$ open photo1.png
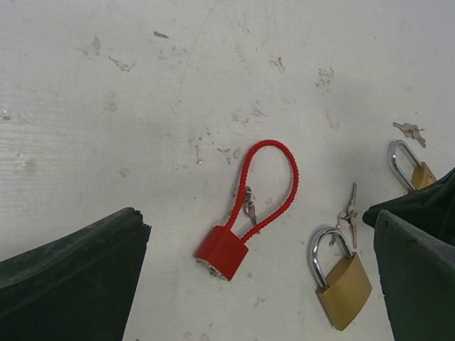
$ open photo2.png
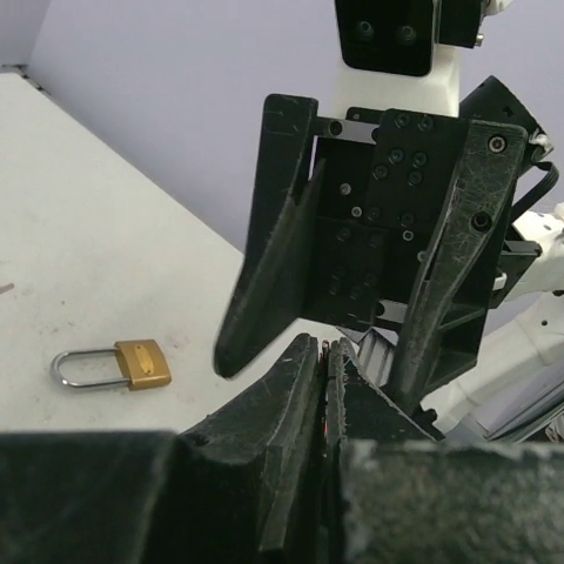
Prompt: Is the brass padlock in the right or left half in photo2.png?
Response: Left.

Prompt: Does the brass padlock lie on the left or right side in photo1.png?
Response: Right.

